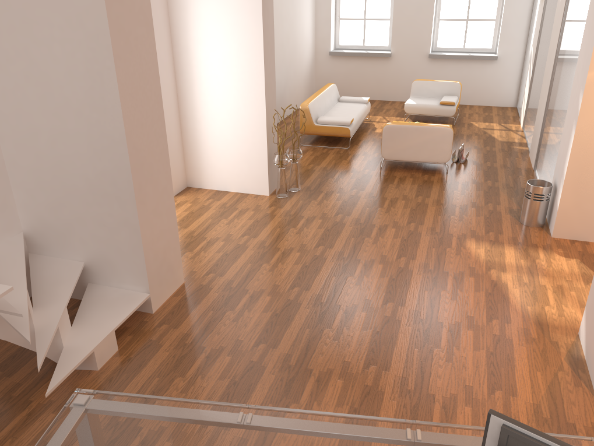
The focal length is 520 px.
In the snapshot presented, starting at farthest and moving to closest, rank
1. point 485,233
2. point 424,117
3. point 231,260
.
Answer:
point 424,117, point 485,233, point 231,260

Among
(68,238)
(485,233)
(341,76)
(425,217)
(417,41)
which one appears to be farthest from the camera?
(341,76)

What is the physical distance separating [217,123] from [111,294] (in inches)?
110

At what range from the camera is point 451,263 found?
478cm

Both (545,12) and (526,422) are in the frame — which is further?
(545,12)

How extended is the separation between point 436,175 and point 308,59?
17.0ft

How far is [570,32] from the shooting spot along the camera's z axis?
226 inches

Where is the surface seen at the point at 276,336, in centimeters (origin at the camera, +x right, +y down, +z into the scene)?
(-16, 84, 382)

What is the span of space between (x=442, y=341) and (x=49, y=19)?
343 centimetres

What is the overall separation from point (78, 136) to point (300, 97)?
24.9 feet

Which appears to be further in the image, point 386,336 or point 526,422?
point 386,336

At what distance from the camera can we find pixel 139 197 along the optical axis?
3.73m

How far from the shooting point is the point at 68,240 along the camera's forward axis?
4053 mm

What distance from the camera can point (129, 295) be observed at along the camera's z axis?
13.1 ft

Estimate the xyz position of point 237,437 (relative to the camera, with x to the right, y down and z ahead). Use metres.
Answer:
(-0.23, 0.84, 2.03)

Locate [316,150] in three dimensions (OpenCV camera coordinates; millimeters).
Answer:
(299, -1133, 8040)

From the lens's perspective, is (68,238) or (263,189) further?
(263,189)

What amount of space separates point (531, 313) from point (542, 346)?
403 mm

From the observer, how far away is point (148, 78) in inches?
144

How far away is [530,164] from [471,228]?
8.37 feet

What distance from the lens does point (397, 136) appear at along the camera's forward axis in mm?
6851

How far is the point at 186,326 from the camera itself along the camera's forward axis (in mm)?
3943

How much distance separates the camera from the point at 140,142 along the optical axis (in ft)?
12.0
